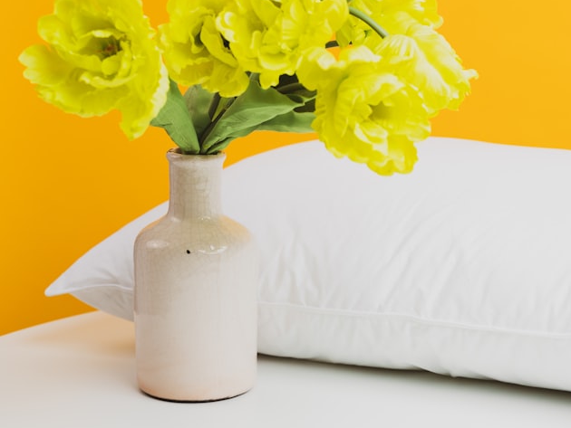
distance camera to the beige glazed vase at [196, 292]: 1.3 m
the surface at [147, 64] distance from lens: 1.1 m
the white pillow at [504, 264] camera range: 1.3 m
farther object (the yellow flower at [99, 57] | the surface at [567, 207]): the surface at [567, 207]
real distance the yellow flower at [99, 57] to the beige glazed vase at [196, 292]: 0.2 m
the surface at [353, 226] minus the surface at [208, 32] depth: 0.2 m
